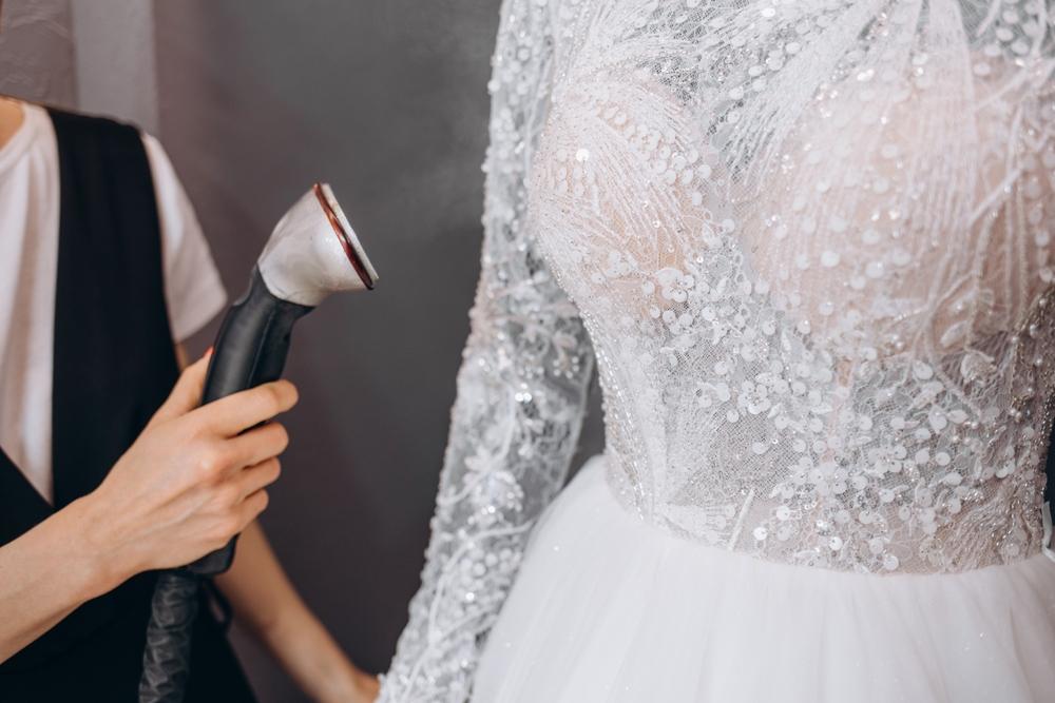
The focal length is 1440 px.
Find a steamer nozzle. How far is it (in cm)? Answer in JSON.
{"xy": [314, 252], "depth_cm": 94.0}
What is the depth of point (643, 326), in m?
0.984
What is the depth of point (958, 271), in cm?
87.6
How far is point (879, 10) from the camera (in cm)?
89.2
